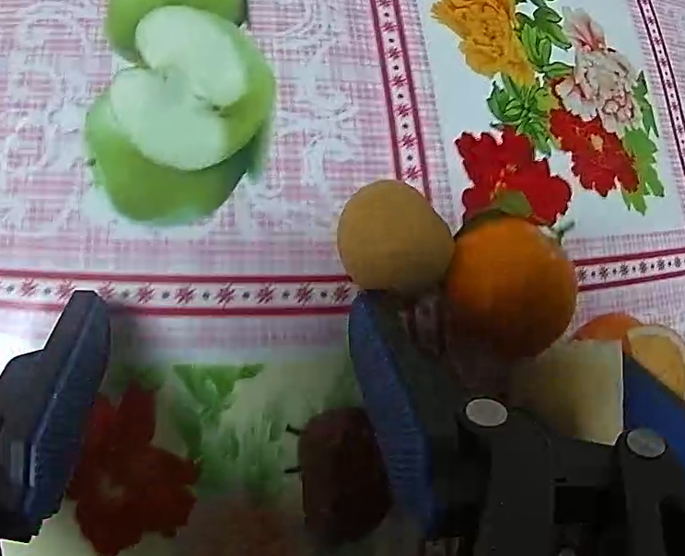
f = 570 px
* **shallower of the spot at (65, 182) and the spot at (484, 31):** The spot at (65, 182).
* **shallower of the spot at (520, 167) and the spot at (259, 443):** The spot at (259, 443).
* **shallower of the spot at (415, 458) and the spot at (478, 192):** The spot at (415, 458).
* **the spot at (125, 6) depth (from camera):** 13.6 centimeters.
* **the spot at (415, 458) / the spot at (478, 192) distance:** 9.2 centimeters.
* **line length the spot at (520, 167) to the spot at (125, 6):** 12.4 centimeters.
